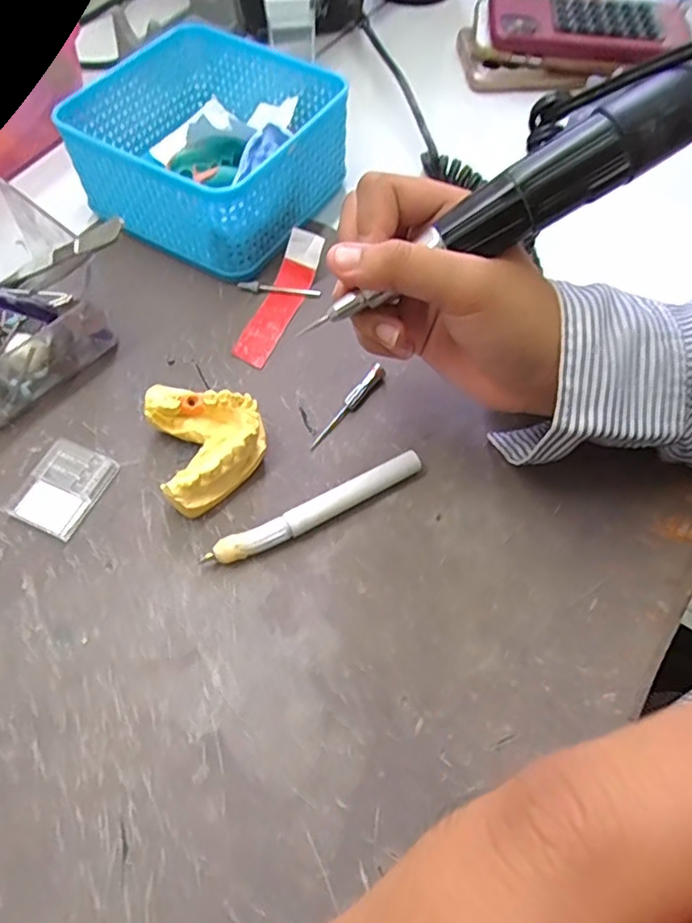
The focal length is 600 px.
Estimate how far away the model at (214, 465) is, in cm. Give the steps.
Opposite edges: (191, 390), (191, 519)
Physical span parallel to the image plane ≈ 6.3 cm
Span in the image = 519 - 390 = 129 px
Depth = focal length * physical span / span in the image = 600 * 6.3 / 129 = 29.3 cm
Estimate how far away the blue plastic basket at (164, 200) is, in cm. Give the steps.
Opposite edges: (52, 121), (346, 121)
Physical span parallel to the image plane ≈ 18.3 cm
Span in the image = 346 - 52 = 294 px
Depth = focal length * physical span / span in the image = 600 * 18.3 / 294 = 37.3 cm
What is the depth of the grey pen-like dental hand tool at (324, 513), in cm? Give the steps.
Opposite edges: (204, 563), (420, 461)
Physical span parallel to the image plane ≈ 11.4 cm
Span in the image = sqrt((420 - 204)^2 + (563 - 461)^2) = 239 px
Depth = focal length * physical span / span in the image = 600 * 11.4 / 239 = 28.6 cm
